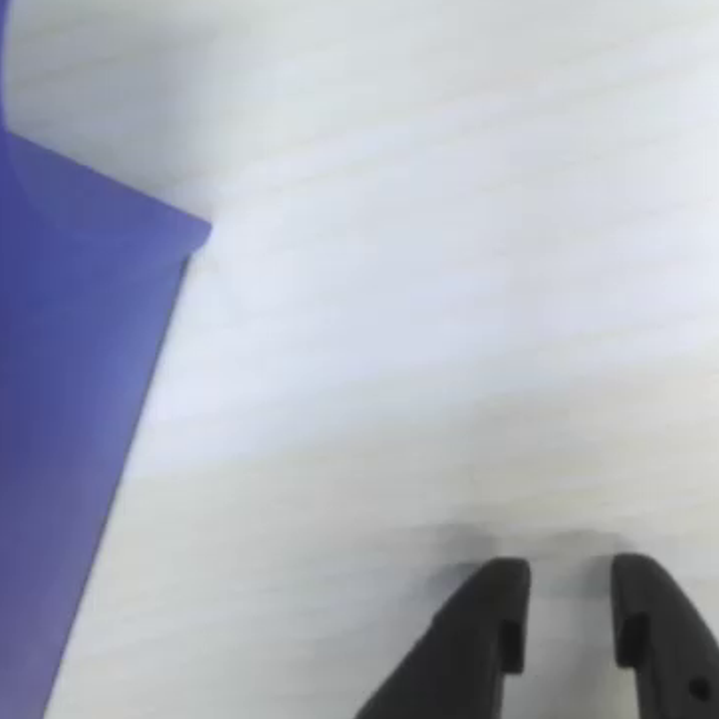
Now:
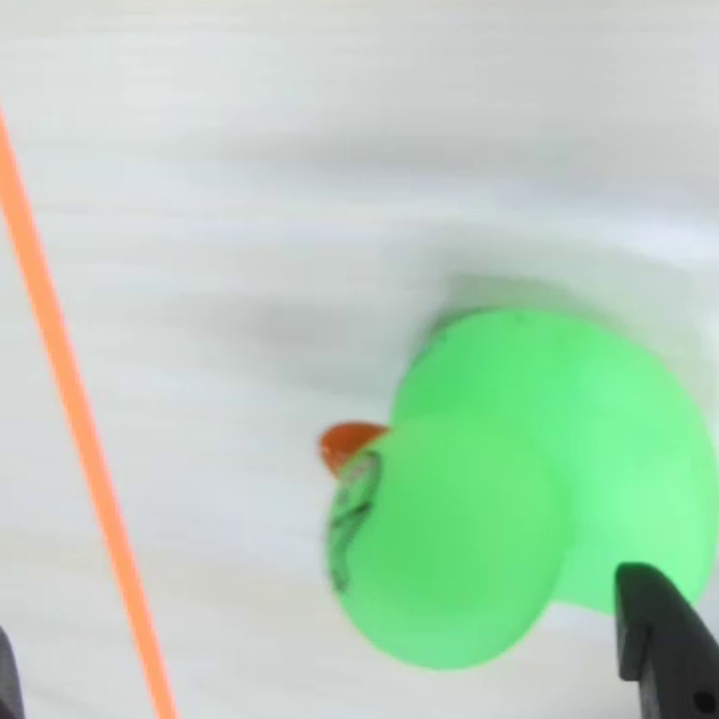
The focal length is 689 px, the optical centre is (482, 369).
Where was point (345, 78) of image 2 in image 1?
out of view
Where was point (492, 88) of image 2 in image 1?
out of view
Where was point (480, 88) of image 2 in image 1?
out of view
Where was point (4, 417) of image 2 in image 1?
out of view
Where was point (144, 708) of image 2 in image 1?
out of view
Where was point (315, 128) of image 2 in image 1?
out of view
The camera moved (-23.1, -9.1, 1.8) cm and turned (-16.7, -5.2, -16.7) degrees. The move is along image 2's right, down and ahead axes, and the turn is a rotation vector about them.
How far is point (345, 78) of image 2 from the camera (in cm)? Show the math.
Match in image 1: out of view, so can't triangulate
Depth by eye ≈ 13.9 cm
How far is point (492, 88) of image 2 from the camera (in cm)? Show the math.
Match in image 1: out of view, so can't triangulate
Depth by eye ≈ 13.1 cm
